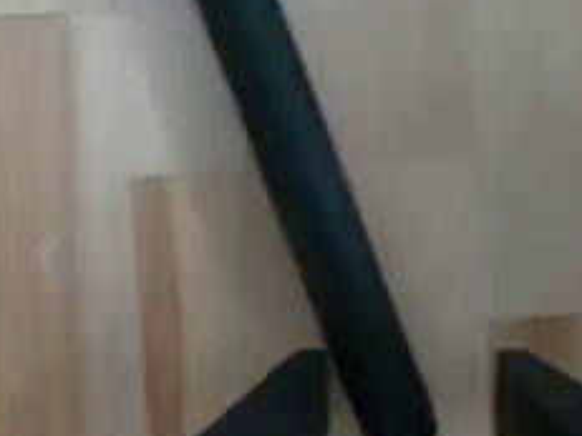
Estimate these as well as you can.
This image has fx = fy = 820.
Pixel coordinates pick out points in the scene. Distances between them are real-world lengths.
[INFO] Distance (the spot at pixel (x=427, y=170), the spot at pixel (x=225, y=134)): 1.1 inches.
[INFO] range the spot at pixel (x=348, y=306) to the spot at pixel (x=406, y=11): 1.6 inches.
[INFO] the spot at pixel (x=394, y=21) range from camera: 4.3 inches.
[INFO] camera-to-spot at pixel (x=348, y=306) distance: 4.2 inches.
[INFO] the spot at pixel (x=311, y=351) distance from lens: 4.1 inches.
[INFO] estimated depth of the spot at pixel (x=406, y=11): 4.3 inches.
